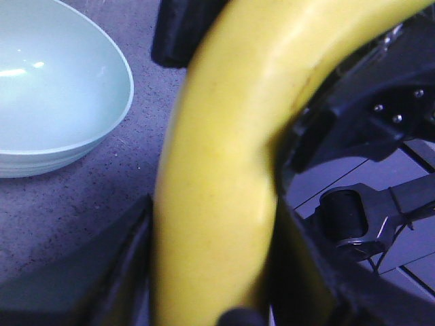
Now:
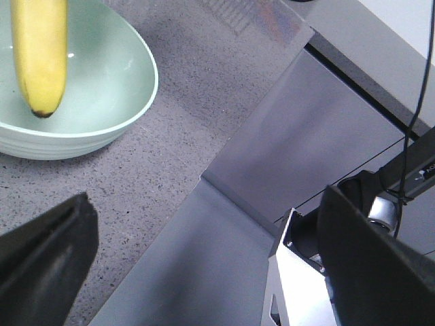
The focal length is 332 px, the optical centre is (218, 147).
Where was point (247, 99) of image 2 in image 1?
hidden
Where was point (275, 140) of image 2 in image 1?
hidden
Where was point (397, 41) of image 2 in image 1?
hidden
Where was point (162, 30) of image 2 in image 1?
[142, 37]
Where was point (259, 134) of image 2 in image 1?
hidden
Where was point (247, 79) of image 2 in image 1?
hidden
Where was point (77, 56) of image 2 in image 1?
[48, 64]
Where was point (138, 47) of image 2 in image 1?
[113, 55]
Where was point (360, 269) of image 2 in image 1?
on the gripper
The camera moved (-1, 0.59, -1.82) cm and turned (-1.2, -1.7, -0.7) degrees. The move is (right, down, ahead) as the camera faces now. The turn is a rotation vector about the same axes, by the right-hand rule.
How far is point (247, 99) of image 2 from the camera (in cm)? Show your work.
In image 1: hidden, so can't triangulate
Depth ≈ 56.7 cm
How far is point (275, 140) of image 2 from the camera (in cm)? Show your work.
In image 1: hidden, so can't triangulate
Depth ≈ 117.5 cm
